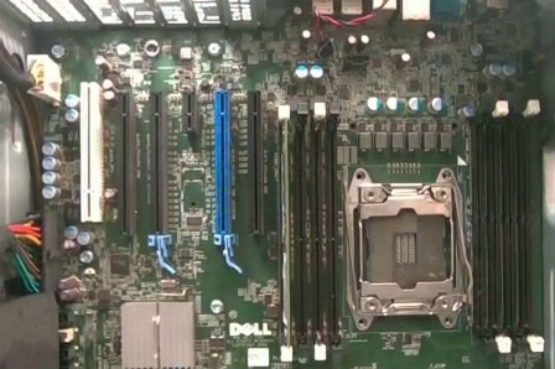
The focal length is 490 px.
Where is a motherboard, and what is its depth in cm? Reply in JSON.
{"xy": [297, 203], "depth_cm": 31.5}
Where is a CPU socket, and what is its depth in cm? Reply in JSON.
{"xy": [403, 253], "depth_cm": 31.5}
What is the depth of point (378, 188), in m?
0.313
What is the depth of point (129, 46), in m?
0.315
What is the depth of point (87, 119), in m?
0.300
